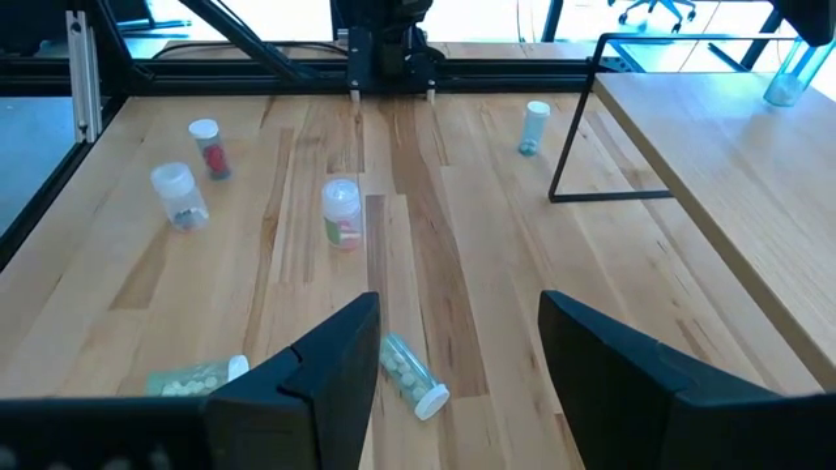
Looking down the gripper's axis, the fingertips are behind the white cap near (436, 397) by 138 mm.
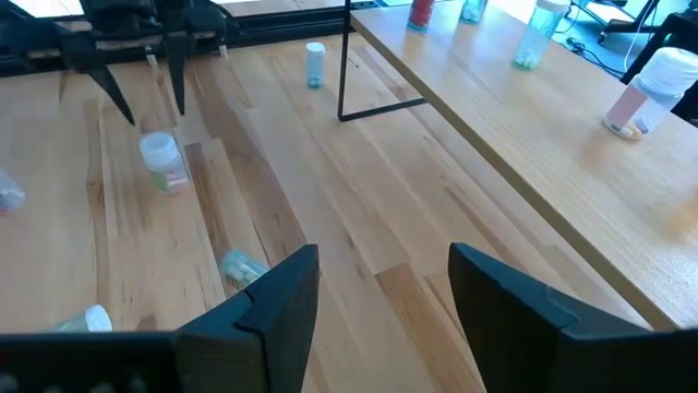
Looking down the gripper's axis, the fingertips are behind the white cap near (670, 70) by 167 mm.
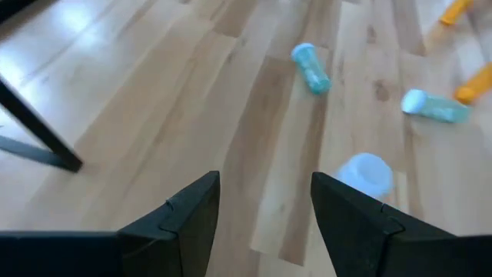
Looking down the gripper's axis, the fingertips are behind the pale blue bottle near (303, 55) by 227 mm.
